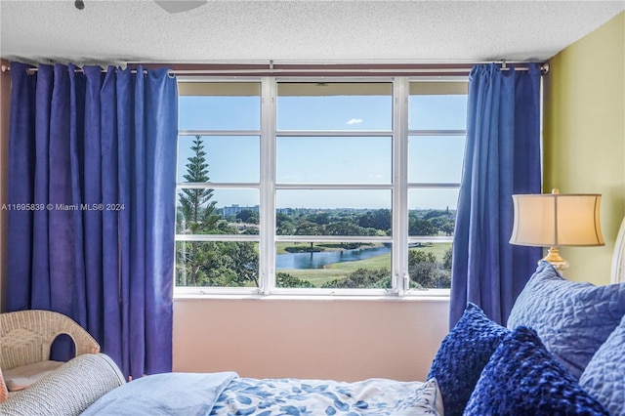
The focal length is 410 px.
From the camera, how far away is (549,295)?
1294 millimetres

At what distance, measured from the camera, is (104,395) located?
1.56 meters

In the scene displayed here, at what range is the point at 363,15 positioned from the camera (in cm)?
228

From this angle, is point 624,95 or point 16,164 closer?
point 624,95

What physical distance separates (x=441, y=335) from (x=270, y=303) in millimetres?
1250

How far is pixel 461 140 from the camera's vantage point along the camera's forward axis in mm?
3105

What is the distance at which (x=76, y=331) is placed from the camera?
105 inches

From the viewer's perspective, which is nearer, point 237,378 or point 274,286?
point 237,378

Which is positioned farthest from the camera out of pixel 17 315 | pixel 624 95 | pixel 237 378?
pixel 17 315

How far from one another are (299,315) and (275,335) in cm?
22

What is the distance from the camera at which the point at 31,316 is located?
2.72 m

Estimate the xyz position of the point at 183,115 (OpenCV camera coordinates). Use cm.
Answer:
(-98, -70, 314)

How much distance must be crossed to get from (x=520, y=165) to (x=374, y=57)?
1.28 meters

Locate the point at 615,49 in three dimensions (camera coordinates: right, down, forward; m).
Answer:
(1.65, -0.86, 2.26)

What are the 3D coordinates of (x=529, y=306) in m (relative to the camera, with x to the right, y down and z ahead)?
(0.71, 0.32, 1.35)

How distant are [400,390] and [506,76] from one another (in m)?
2.27

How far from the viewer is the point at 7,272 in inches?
113

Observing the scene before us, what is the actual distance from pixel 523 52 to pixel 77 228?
3.25 metres

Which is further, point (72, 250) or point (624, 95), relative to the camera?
point (72, 250)

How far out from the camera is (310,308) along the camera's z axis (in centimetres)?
298

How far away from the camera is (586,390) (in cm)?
92

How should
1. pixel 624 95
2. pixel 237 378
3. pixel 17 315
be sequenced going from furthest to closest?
pixel 17 315
pixel 624 95
pixel 237 378

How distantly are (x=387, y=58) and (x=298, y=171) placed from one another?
3.38 feet
